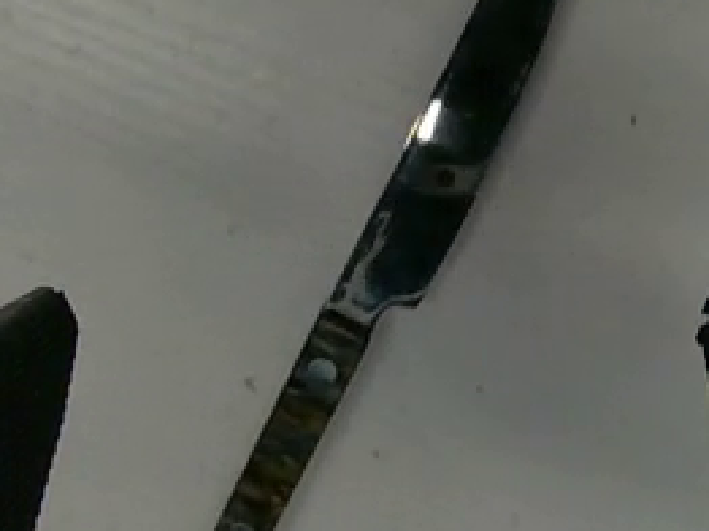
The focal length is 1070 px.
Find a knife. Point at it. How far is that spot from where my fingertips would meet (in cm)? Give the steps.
Where the fingertips would meet: at (390, 288), depth ≈ 14.9 cm
Knife: at (407, 239), depth ≈ 21.9 cm
Ahead = object depth - fingertip depth = 21.9 - 14.9 = 7.0 cm
Right of the fingertips ≈ 0.3 cm
Down from the fingertips ≈ -0.2 cm
Straight-line distance = √(ahead² + right² + down²) = √(7.0² + 0.3² + (-0.2)²) = 7.0 cm
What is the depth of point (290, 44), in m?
0.214
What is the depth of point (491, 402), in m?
0.227
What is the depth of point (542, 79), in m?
0.207
